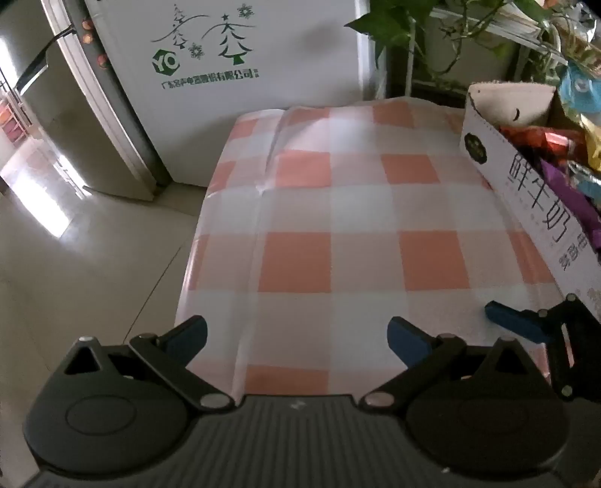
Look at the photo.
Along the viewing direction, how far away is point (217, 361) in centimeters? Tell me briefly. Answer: 16.7 cm, roughly.
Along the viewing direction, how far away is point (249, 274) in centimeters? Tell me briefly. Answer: 20.5 cm, roughly.
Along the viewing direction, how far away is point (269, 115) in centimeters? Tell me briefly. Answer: 35.6 cm, roughly.
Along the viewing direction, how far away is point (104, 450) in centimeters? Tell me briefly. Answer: 3.5 cm, roughly.
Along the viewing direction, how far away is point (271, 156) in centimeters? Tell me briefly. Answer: 28.0 cm, roughly.
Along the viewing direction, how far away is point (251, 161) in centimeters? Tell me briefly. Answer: 28.3 cm, roughly.
